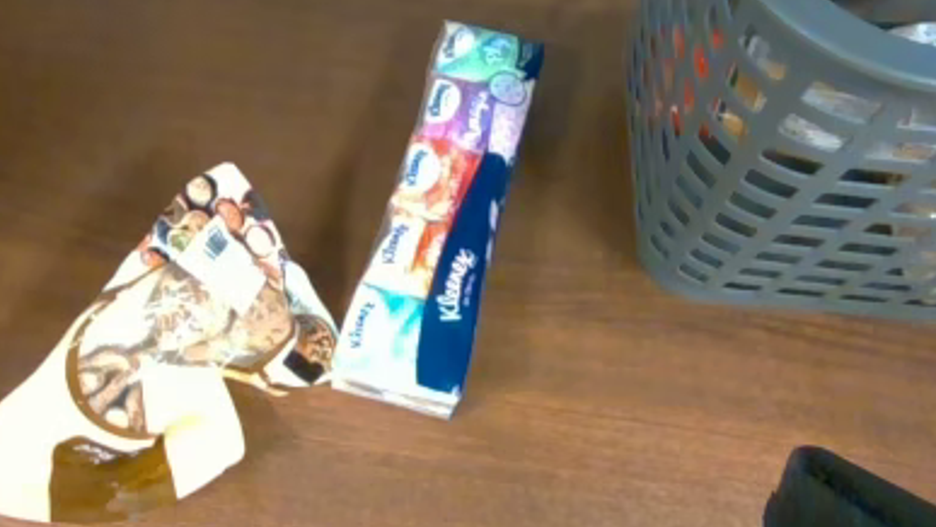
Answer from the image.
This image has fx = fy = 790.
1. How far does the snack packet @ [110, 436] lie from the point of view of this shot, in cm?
Roughly 42.5 centimeters.
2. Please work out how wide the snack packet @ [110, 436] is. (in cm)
11.7 centimeters wide.
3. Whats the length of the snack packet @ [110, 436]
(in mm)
193 millimeters.
